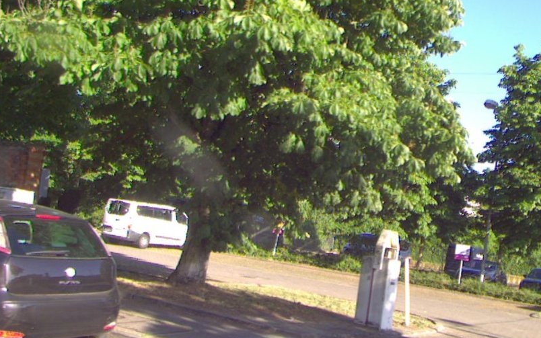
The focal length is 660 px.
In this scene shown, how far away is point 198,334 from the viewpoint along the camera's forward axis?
27.0 feet

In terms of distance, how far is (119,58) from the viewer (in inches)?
320

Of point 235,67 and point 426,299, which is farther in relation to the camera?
point 426,299

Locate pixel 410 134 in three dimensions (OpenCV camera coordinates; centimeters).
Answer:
(218, -51, 1018)

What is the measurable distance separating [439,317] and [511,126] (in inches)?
503

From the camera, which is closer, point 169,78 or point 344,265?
point 169,78

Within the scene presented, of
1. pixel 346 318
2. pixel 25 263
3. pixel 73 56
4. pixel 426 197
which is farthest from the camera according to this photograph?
pixel 426 197

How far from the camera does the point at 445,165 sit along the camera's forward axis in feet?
34.8

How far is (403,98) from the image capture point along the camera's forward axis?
11362 millimetres

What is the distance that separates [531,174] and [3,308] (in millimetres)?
22280

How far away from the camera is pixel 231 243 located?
11.2 meters

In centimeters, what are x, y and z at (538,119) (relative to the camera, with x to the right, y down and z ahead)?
(1096, -194, 2644)

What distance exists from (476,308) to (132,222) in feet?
50.5

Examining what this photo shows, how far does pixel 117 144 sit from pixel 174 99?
463 cm

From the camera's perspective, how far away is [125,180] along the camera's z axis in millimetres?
37945

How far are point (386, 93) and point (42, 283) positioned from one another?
6447 mm

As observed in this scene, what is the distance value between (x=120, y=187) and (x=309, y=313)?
1402 inches

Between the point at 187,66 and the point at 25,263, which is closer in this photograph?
the point at 25,263

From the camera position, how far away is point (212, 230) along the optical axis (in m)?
11.0

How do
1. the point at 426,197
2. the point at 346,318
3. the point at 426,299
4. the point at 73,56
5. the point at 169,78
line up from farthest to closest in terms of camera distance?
the point at 426,197 → the point at 426,299 → the point at 346,318 → the point at 169,78 → the point at 73,56

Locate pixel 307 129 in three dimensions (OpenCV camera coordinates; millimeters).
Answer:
(527, -523, 9312)

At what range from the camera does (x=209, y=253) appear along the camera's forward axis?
1123 centimetres

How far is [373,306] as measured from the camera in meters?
10.4
